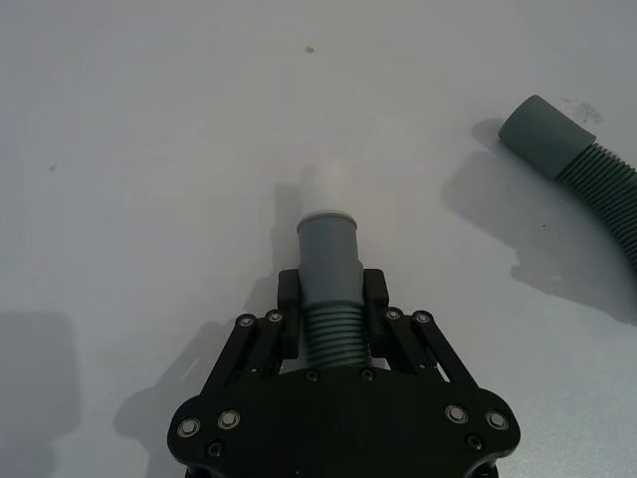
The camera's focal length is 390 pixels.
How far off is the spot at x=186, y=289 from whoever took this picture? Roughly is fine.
About 0.14 m.

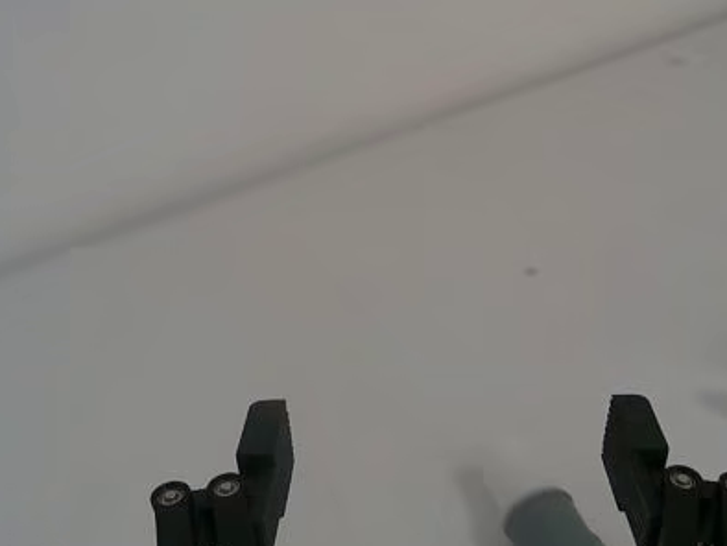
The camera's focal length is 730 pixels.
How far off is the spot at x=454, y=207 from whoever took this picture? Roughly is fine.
About 0.39 m.

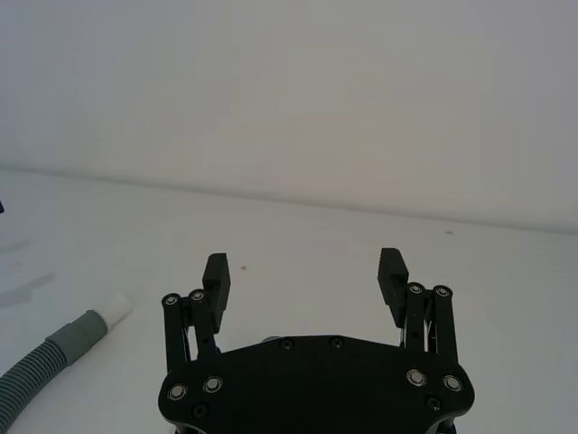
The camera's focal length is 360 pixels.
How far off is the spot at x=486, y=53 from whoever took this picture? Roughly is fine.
About 0.36 m.

